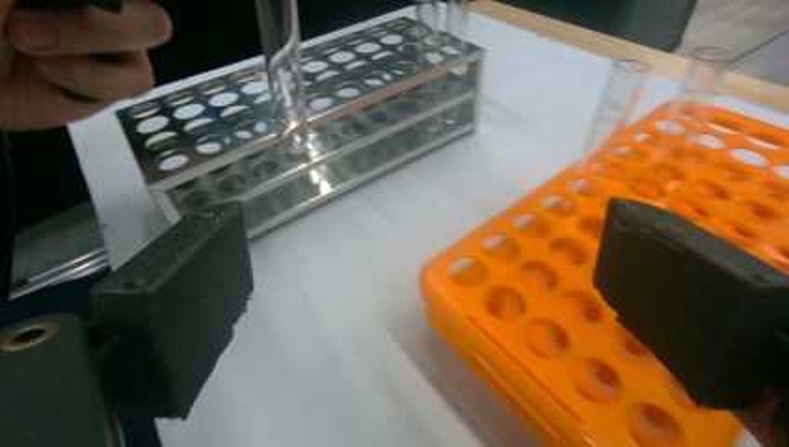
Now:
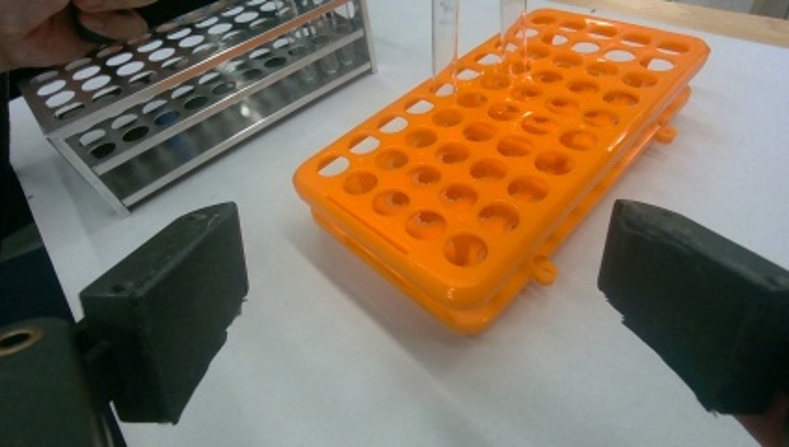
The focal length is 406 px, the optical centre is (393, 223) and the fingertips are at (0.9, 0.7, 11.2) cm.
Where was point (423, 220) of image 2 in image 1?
[596, 376]
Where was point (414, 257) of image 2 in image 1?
[590, 430]
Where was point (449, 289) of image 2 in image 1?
out of view
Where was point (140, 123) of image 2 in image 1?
[235, 172]
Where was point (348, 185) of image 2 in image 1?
[492, 303]
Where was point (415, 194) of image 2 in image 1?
[579, 333]
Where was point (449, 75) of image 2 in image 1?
[586, 168]
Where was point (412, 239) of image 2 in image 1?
[585, 402]
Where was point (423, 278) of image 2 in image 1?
out of view
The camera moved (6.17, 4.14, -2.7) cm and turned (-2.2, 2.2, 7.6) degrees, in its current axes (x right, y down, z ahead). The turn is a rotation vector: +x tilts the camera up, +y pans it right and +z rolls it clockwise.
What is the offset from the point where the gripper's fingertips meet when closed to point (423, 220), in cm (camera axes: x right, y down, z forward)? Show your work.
Match in image 1: (596, 376)
Lens distortion: small
Corrected for the turn = (596, 376) rotated by (2.2, -2.2, -7.6) degrees = (591, 330)
Shift in x = 591 − 423 = 168 px
Pixels from centre = 591 − 393 = 198 px
Depth = (focal length × move right − pixels from centre × move ahead) ÷ shift = (406 × 6.17 − 198 × (-2.7)) ÷ 168 = (2505.02 − (-534.6)) ÷ 168 = 3039.62 ÷ 168 = 18.1 cm
Right of the camera = (x − centre x) × depth ÷ focal length = (423 − 393) × 18.1 ÷ 406 = 1.3 cm
Down from the camera = (y − centre y) × depth ÷ focal length = (220 − 223) × 18.1 ÷ 406 = -0.1 cm
Offset = (right, down, depth) − fingertips = (1.3, -0.1, 18.1) − (0.9, 0.7, 11.2) = (0.4, -0.8, 6.9) cm
Would the fingertips close on that exact spot? no
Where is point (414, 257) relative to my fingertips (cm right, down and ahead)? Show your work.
Match in image 1: (590, 430)
Lens distortion: small
Corrected for the turn = (590, 430) rotated by (2.2, -2.2, -7.6) degrees = (591, 382)
Shift in x = 591 − 414 = 177 px
Pixels from centre = 591 − 393 = 198 px
Depth = (focal length × move right − pixels from centre × move ahead) ÷ shift = (406 × 6.17 − 198 × (-2.7)) ÷ 177 = (2505.02 − (-534.6)) ÷ 177 = 3039.62 ÷ 177 = 17.2 cm
Right of the camera = (x − centre x) × depth ÷ focal length = (414 − 393) × 17.2 ÷ 406 = 0.9 cm
Down from the camera = (y − centre y) × depth ÷ focal length = (257 − 223) × 17.2 ÷ 406 = 1.4 cm
Offset = (right, down, depth) − fingertips = (0.9, 1.4, 17.2) − (0.9, 0.7, 11.2) = (0.0, 0.7, 6.0) cm
Would the fingertips close on that exact spot? no
